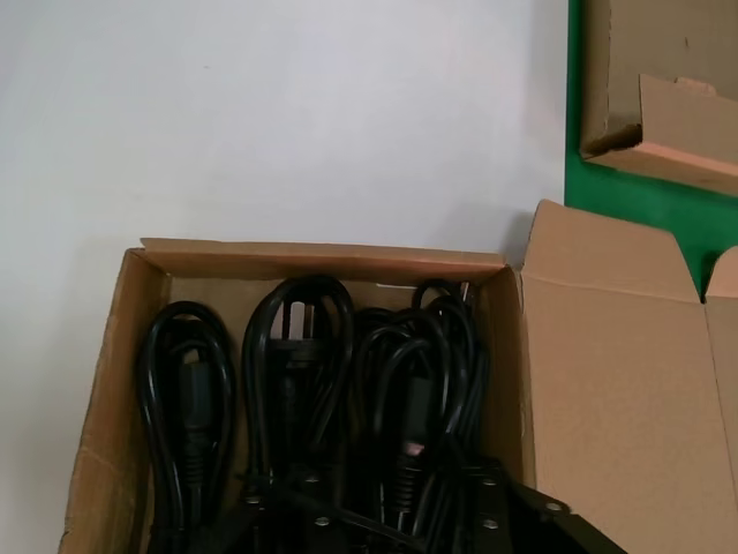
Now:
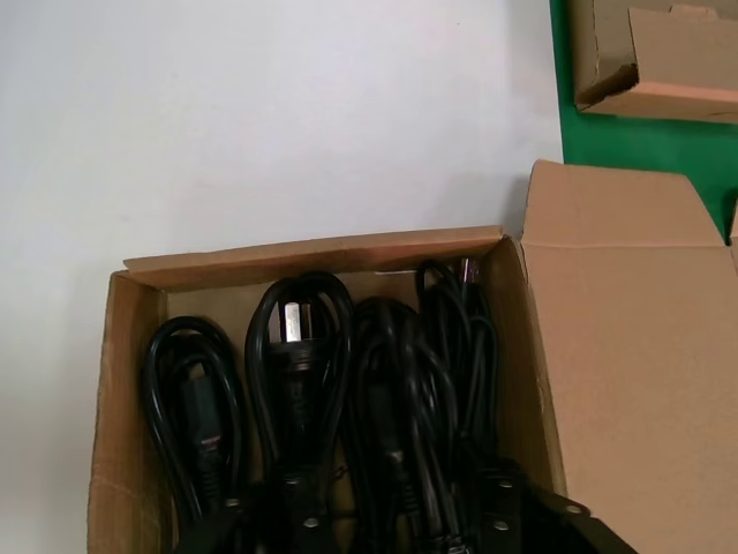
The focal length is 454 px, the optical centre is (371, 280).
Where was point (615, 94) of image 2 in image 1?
[618, 149]
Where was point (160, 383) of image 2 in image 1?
[157, 364]
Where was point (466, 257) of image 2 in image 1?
[467, 281]
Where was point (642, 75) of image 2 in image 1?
[645, 136]
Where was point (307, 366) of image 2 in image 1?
[305, 365]
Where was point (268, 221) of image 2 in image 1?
[279, 220]
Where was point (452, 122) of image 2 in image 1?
[466, 153]
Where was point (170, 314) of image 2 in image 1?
[172, 297]
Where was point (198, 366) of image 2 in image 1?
[193, 352]
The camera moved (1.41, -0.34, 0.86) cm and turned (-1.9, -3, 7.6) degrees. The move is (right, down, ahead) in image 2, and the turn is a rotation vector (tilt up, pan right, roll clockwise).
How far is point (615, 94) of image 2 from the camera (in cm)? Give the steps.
Same point in image 1: (618, 149)
Lens distortion: small
With the camera's turn undone = (618, 149) rotated by (1.9, 3, -7.6) degrees = (631, 94)
Shift in x = 631 − 615 = 16 px
Pixels from centre = 631 − 371 = 260 px
Depth = (focal length × move right − pixels from centre × move ahead) / shift = (454 × 1.41 − 260 × 0.86) / 16 = (640.14 − 223.6) / 16 = 416.54 / 16 = 26.0 cm
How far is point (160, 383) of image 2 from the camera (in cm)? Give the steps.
Same point in image 1: (157, 364)
Lens distortion: small
With the camera's turn undone = (157, 364) rotated by (1.9, 3, -7.6) degrees = (198, 372)
Shift in x = 198 − 160 = 38 px
Pixels from centre = 198 − 371 = -173 px
Depth = (focal length × move right − pixels from centre × move ahead) / shift = (454 × 1.41 − (-173) × 0.86) / 38 = (640.14 − (-148.78)) / 38 = 788.92 / 38 = 20.8 cm
